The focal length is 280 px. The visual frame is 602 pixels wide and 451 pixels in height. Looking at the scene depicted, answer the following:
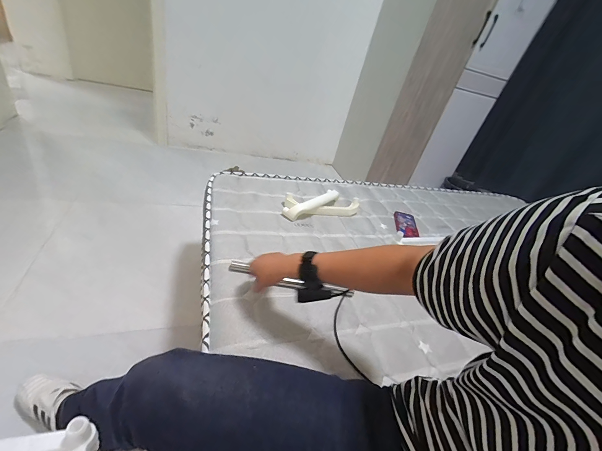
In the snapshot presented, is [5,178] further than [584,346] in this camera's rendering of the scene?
Yes

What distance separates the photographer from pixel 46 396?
668 millimetres

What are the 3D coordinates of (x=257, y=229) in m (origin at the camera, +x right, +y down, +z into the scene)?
(-0.131, 0.012, 0.850)

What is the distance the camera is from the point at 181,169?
199.1 centimetres

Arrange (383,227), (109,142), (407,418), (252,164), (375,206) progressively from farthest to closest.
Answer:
(252,164), (109,142), (375,206), (383,227), (407,418)

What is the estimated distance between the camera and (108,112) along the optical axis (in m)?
2.171

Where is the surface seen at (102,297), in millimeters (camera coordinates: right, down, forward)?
(-706, 255, 1009)

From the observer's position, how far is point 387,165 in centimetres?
214.1

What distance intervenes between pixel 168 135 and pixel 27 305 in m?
1.406

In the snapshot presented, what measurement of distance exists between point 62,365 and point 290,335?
2.299ft

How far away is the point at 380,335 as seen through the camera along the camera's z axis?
653 mm

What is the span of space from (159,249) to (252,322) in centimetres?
82.5

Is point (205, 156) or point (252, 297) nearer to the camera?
point (252, 297)

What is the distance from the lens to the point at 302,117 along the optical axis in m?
2.113

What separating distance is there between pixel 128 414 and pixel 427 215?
1.145m

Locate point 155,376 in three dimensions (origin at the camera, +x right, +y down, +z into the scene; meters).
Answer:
(-0.210, 0.219, 0.411)

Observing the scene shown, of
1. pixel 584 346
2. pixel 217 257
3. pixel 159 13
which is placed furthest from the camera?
pixel 159 13

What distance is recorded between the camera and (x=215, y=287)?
651 mm

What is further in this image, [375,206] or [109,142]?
[109,142]

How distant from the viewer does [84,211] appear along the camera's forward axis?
1352 millimetres

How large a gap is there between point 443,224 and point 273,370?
96.6 cm

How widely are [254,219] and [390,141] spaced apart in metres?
1.434

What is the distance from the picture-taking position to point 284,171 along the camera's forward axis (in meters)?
2.402
